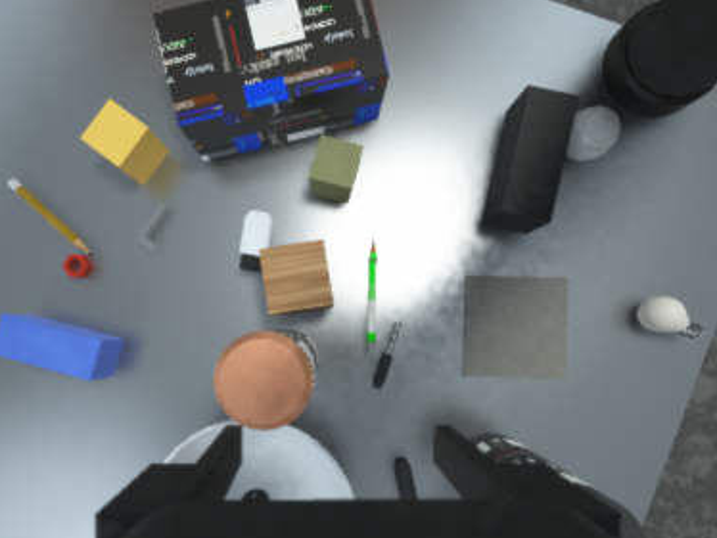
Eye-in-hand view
[INFO] the block at x=334, y=169 vert. offset from the gripper axis, wrist cam: 168 mm up
[INFO] the can vert. offset from the gripper axis, wrist cam: 19 mm up
[INFO] the plug at x=405, y=479 vert. offset from the gripper axis, wrist cam: 86 mm down
[INFO] the tile at x=514, y=326 vert. offset from the gripper axis, wrist cam: 43 mm up
[INFO] the block at x=296, y=278 vert. offset from the gripper axis, wrist cam: 80 mm up
[INFO] the spot at pixel x=702, y=201 vert. offset from the gripper axis, wrist cam: 152 mm up
[INFO] alignment offset from the tool axis to the pen at x=372, y=299: 41 mm to the right and 66 mm up
